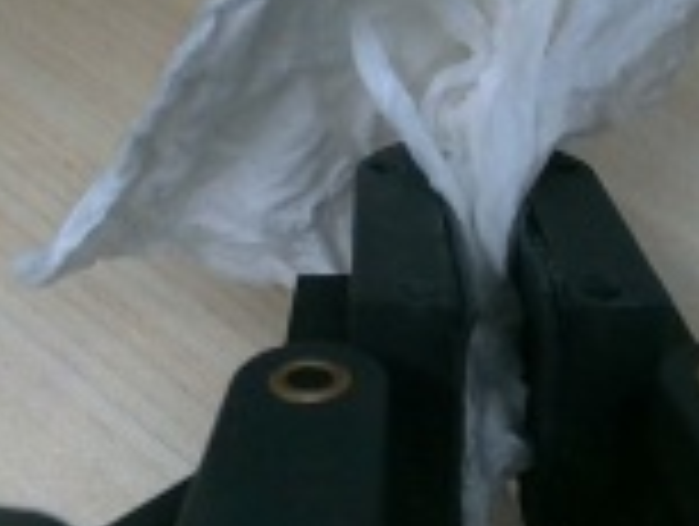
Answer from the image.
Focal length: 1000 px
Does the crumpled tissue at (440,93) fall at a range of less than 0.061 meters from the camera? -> No
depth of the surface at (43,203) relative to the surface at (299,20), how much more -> Approx. 0.051 meters
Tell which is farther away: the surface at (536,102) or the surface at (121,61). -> The surface at (121,61)
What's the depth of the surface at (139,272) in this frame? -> Approx. 0.130 meters
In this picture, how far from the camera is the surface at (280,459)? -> Approx. 0.064 meters
